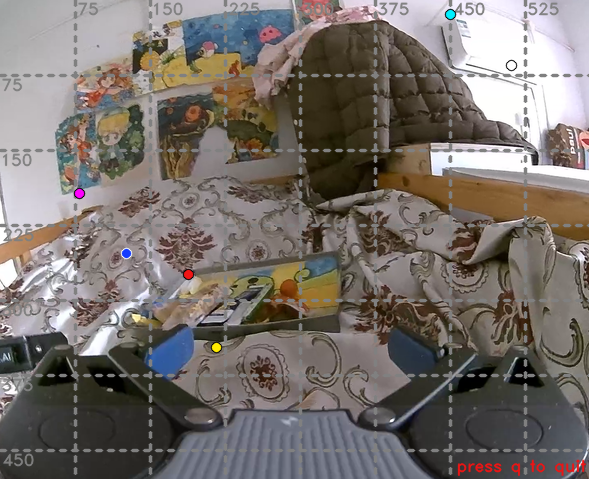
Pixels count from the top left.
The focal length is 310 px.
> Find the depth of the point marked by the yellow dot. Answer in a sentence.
The camera is 0.383 m from the point marked by the yellow dot.
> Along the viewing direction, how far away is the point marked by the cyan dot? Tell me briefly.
1.255 m.
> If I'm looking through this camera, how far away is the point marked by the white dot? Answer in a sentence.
That's 1.246 m.
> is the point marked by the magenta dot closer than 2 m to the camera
yes
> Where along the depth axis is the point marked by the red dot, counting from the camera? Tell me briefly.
Around 0.685 m.
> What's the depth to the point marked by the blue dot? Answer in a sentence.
The depth is 0.736 m.
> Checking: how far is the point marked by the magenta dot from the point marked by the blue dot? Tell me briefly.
Around 0.789 m.
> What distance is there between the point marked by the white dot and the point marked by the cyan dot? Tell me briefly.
Close to 0.471 m.
